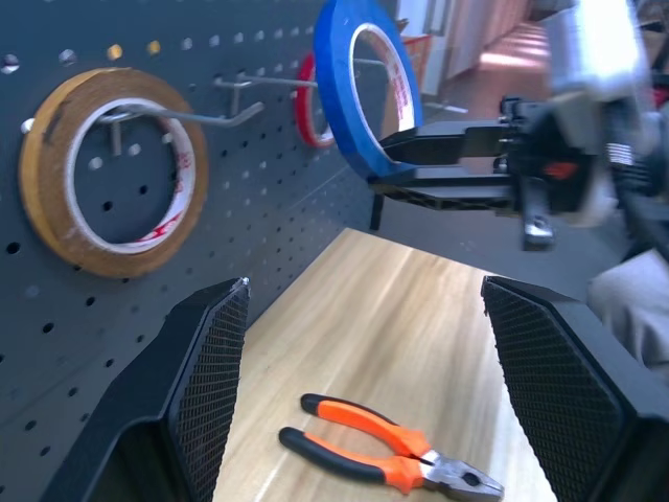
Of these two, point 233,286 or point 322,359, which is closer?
point 233,286

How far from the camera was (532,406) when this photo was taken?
0.262 feet

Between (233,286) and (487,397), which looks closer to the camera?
(233,286)

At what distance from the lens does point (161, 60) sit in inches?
8.62

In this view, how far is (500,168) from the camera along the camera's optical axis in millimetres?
227

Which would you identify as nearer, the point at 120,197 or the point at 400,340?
the point at 120,197

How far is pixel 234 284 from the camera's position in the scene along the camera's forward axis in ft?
0.319

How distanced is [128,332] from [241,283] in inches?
8.02

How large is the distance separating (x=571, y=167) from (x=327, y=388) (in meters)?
0.252

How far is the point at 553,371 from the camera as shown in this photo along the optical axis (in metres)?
0.073

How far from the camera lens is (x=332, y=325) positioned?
418 mm

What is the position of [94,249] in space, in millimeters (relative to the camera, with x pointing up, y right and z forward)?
(1, -120, 205)

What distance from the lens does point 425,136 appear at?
24.3cm

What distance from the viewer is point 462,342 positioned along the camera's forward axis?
413 millimetres

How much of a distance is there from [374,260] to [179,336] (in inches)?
17.65

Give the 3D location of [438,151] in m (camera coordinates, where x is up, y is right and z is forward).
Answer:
(0.061, 0.063, 0.248)

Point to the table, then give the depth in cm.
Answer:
(418, 335), 41.8 cm

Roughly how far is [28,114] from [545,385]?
0.676ft
